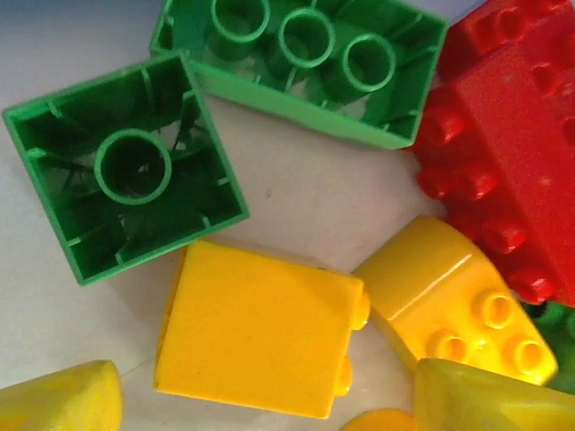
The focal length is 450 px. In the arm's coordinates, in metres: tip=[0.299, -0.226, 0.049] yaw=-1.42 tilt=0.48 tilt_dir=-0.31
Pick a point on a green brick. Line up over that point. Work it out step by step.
Green brick: pixel (120, 150)
Going straight down, the gripper lands at: (266, 382)
Error right in the picture ≈ -0.028 m
Error up in the picture ≈ 0.048 m
Picture right, in the arm's axes = (cos(yaw), sin(yaw)) = (cos(-1.42), sin(-1.42)) = (0.150, -0.989)
Picture up, in the arm's axes = (-sin(yaw), cos(yaw)) = (0.989, 0.150)
Move = error right · picture right + error up · picture up = -0.028 · (0.150, -0.989) + 0.048 · (0.989, 0.150) = (0.043, 0.035) m
New position = tip + move = (0.299, -0.226) + (0.043, 0.035) = (0.342, -0.191) m
Distance to move = √(0.043² + 0.035²) = 0.055 m
Lined up to begin with (within 0.02 m)? 0.055 ≥ 0.02, so no
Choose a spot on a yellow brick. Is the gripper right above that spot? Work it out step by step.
Yellow brick: pixel (256, 326)
Going straight down, the gripper lands at: (266, 382)
Error right in the picture ≈ -0.002 m
Error up in the picture ≈ 0.011 m
Picture right, in the arm's axes = (cos(yaw), sin(yaw)) = (cos(-1.42), sin(-1.42)) = (0.150, -0.989)
Picture up, in the arm's axes = (-sin(yaw), cos(yaw)) = (0.989, 0.150)
Move = error right · picture right + error up · picture up = -0.002 · (0.150, -0.989) + 0.011 · (0.989, 0.150) = (0.011, 0.004) m
New position = tip + move = (0.299, -0.226) + (0.011, 0.004) = (0.310, -0.222) m
Distance to move = √(0.011² + 0.004²) = 0.012 m
Lined up (within 0.02 m)? 0.012 < 0.02, so yes
